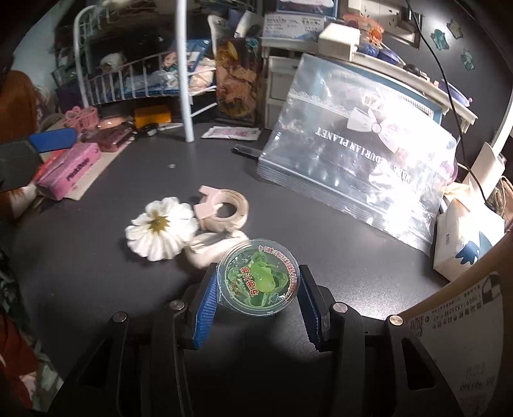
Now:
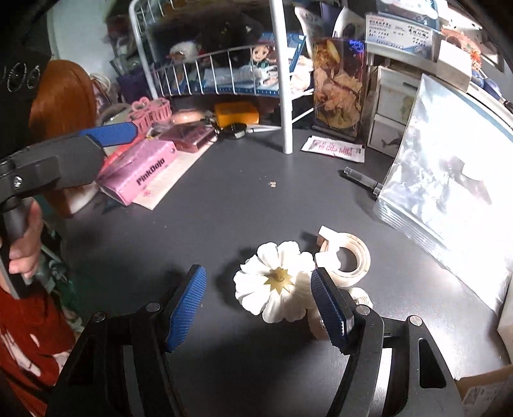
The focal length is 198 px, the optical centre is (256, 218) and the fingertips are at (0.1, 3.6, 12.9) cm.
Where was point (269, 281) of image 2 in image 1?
[151, 226]
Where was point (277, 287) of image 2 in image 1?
[157, 229]
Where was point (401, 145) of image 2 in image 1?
[280, 115]
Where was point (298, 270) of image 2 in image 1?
[178, 218]
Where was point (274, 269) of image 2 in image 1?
[156, 217]
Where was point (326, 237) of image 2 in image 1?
[205, 193]
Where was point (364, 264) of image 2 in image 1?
[240, 210]
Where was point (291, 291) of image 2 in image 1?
[168, 231]
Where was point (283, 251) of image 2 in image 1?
[165, 204]
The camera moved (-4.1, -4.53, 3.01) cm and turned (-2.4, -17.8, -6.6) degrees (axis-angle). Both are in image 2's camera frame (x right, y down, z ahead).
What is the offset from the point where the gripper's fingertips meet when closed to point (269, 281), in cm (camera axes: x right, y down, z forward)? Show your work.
Match in image 1: (151, 226)
Lens distortion: significant, but it mostly cancels in the depth
Corrected for the turn = (151, 226) rotated by (2.4, 17.8, 6.6) degrees = (221, 210)
Shift in y = 210 - 281 = -71 px
Pixels from centre = 210 - 218 = -8 px
Depth = (focal length * move down - pixels from centre * move ahead) / shift = (198 * (-4.53) - (-8) * 3.01) / (-71) = (-896.94 - (-24.08)) / (-71) = -872.86 / (-71) = 12.3 cm
Right of the camera = (x - centre x) * depth / focal length = (269 - 256) * 12.3 / 198 = 0.8 cm
Down from the camera = (y - centre y) * depth / focal length = (281 - 218) * 12.3 / 198 = 3.9 cm
Offset = (right, down, depth) - fingertips = (0.8, 3.9, 12.3) - (0.1, 3.6, 12.9) = (0.7, 0.3, -0.6) cm
If I closed now, would that point be between the fingertips? yes
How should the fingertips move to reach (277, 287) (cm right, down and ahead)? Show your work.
Match in image 1: (157, 229)
Lens distortion: small
Corrected for the turn = (157, 229) rotated by (2.4, 17.8, 6.6) degrees = (225, 213)
Shift in y = 213 - 287 = -74 px
Pixels from centre = 213 - 218 = -5 px
Depth = (focal length * move down - pixels from centre * move ahead) / shift = (198 * (-4.53) - (-5) * 3.01) / (-74) = (-896.94 - (-15.05)) / (-74) = -881.89 / (-74) = 11.9 cm
Right of the camera: about 1.4 cm
Down from the camera: about 4.3 cm
Offset = (right, down, depth) - fingertips = (1.4, 4.3, 11.9) - (0.1, 3.6, 12.9) = (1.3, 0.7, -1.0) cm
If I closed now, would that point be between the fingertips? yes
